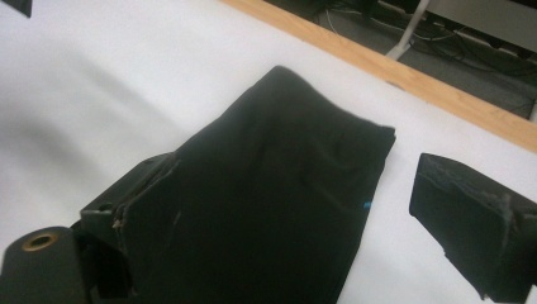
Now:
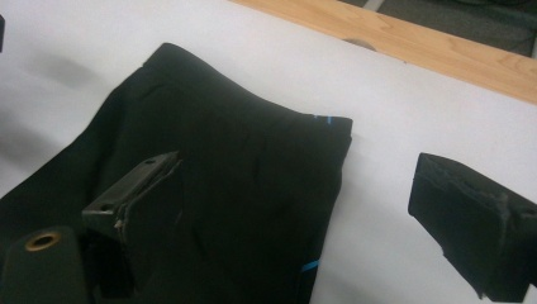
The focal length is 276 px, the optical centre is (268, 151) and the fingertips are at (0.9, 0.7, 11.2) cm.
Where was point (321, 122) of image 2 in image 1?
[375, 129]
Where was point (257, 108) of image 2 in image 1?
[336, 114]
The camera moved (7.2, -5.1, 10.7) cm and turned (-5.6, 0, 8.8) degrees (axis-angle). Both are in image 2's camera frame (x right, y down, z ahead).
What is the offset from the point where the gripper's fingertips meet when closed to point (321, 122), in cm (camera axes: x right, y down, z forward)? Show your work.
Same point in image 1: (375, 129)
Lens distortion: small
With the camera's turn undone = (375, 129) rotated by (5.6, 0, -8.8) degrees = (370, 85)
Parallax in x = 370 − 321 = 49 px
Pixels from centre = 370 − 268 = 102 px
Depth = (focal length × move right − pixels from centre × move ahead) ÷ parallax = (276 × 7.2 − 102 × 10.7) ÷ 49 = (1987.2 − 1091.4) ÷ 49 = 895.8 ÷ 49 = 18.3 cm
Right of the camera = (x − centre x) × depth ÷ focal length = (321 − 268) × 18.3 ÷ 276 = 3.5 cm
Down from the camera = (y − centre y) × depth ÷ focal length = (122 − 151) × 18.3 ÷ 276 = -1.9 cm
Offset = (right, down, depth) − fingertips = (3.5, -1.9, 18.3) − (0.9, 0.7, 11.2) = (2.6, -2.6, 7.1) cm
Between the fingers? no
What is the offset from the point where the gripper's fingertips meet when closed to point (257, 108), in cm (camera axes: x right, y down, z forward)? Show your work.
Same point in image 1: (336, 114)
Lens distortion: small
With the camera's turn undone = (336, 114) rotated by (5.6, 0, -8.8) degrees = (329, 76)
Parallax in x = 329 − 257 = 72 px
Pixels from centre = 329 − 268 = 61 px
Depth = (focal length × move right − pixels from centre × move ahead) ÷ parallax = (276 × 7.2 − 61 × 10.7) ÷ 72 = (1987.2 − 652.7) ÷ 72 = 1334.5 ÷ 72 = 18.5 cm
Right of the camera = (x − centre x) × depth ÷ focal length = (257 − 268) × 18.5 ÷ 276 = -0.7 cm
Down from the camera = (y − centre y) × depth ÷ focal length = (108 − 151) × 18.5 ÷ 276 = -2.9 cm
Offset = (right, down, depth) − fingertips = (-0.7, -2.9, 18.5) − (0.9, 0.7, 11.2) = (-1.6, -3.6, 7.3) cm
Between the fingers? no
